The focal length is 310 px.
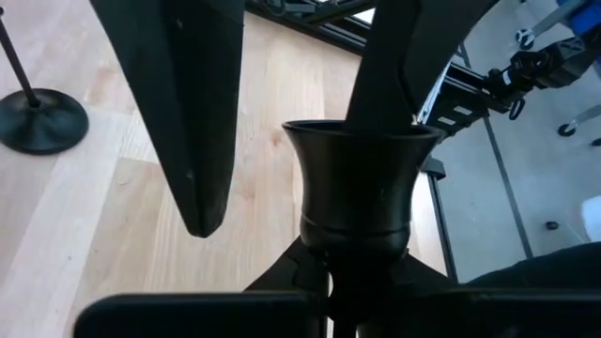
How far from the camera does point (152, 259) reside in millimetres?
276

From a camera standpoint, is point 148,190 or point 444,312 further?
point 148,190

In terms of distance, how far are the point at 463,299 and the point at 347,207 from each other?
0.123 ft

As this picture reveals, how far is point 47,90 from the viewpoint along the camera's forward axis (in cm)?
29.1

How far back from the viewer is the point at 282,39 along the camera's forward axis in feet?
1.588

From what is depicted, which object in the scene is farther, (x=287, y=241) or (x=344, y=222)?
(x=287, y=241)

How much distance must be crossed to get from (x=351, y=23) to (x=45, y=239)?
54.4 cm

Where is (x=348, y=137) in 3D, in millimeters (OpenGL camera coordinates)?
(10, 8, -66)

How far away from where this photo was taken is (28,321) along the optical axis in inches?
8.83

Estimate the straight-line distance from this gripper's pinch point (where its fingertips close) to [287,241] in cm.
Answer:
23.9

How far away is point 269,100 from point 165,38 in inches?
14.64

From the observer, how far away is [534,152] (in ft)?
8.317

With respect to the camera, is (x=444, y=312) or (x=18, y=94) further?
(x=18, y=94)

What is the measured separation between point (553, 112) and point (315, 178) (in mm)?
3923

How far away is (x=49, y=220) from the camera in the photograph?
0.256 meters

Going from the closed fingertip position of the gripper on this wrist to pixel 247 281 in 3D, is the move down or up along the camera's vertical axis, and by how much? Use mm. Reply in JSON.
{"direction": "down", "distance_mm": 90}

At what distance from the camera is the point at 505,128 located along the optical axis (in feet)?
8.287

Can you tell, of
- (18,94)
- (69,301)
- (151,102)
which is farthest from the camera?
(18,94)

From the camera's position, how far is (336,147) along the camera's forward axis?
0.224 ft

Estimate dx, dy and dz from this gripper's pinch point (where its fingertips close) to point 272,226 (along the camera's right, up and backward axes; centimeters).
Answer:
(-4.4, -4.2, -23.1)

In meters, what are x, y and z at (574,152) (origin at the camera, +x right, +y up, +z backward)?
(2.536, 0.185, -2.810)

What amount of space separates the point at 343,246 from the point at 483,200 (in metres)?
2.256

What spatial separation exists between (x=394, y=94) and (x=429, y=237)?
422mm

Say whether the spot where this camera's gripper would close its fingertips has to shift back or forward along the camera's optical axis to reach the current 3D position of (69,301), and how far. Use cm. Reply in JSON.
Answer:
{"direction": "forward", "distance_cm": 12.9}

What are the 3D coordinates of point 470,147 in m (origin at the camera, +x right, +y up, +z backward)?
(1.219, 0.178, -2.192)

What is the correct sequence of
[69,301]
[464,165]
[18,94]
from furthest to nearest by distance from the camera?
1. [464,165]
2. [18,94]
3. [69,301]

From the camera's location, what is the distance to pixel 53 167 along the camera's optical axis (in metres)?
0.274
